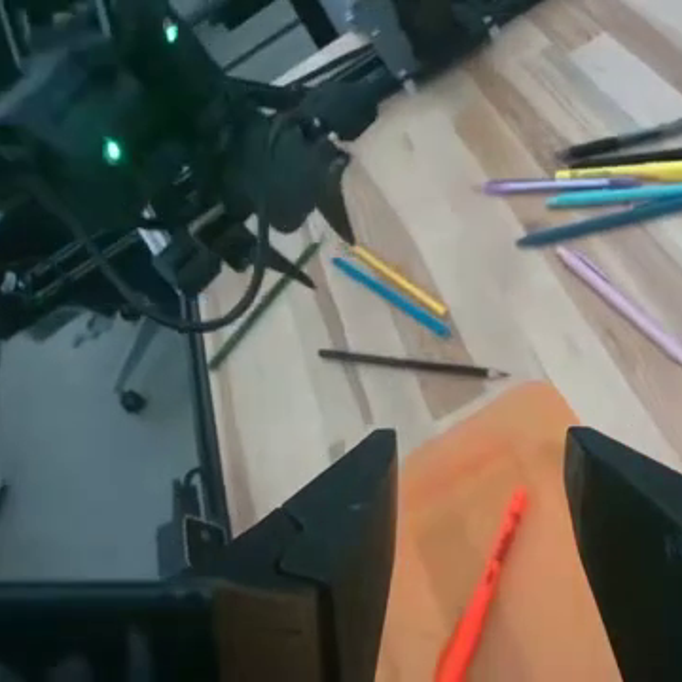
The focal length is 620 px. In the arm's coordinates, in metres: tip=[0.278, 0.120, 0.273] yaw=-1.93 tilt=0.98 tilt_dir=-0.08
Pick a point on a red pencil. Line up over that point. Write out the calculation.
Red pencil: at (465, 641)
Where the gripper would land: (643, 639)
Offset right in the picture ≈ -0.100 m
Offset up in the picture ≈ 0.003 m
Picture right, in the arm's axes = (cos(yaw), sin(yaw)) = (cos(-1.93), sin(-1.93)) = (-0.352, -0.936)
Picture up, in the arm's axes = (-sin(yaw), cos(yaw)) = (0.936, -0.352)
Move = offset right × picture right + offset up × picture up = -0.100 × (-0.352, -0.936) + 0.003 × (0.936, -0.352) = (0.038, 0.093) m
Target = tip + move = (0.278, 0.120) + (0.038, 0.093) = (0.316, 0.213) m
Length of the move = √(0.038² + 0.093²) = 0.100 m
Lined up already (within 0.02 m)? 0.100 ≥ 0.02, so no
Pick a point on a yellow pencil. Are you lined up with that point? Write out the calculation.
Yellow pencil: at (413, 292)
Where the gripper would land: (643, 639)
Offset right in the picture ≈ -0.140 m
Offset up in the picture ≈ 0.278 m
Picture right, in the arm's axes = (cos(yaw), sin(yaw)) = (cos(-1.93), sin(-1.93)) = (-0.352, -0.936)
Picture up, in the arm's axes = (-sin(yaw), cos(yaw)) = (0.936, -0.352)
Move = offset right × picture right + offset up × picture up = -0.140 × (-0.352, -0.936) + 0.278 × (0.936, -0.352) = (0.309, 0.033) m
Target = tip + move = (0.278, 0.120) + (0.309, 0.033) = (0.587, 0.153) m
Length of the move = √(0.309² + 0.033²) = 0.311 m
Lined up (within 0.02 m)? 0.311 ≥ 0.02, so no
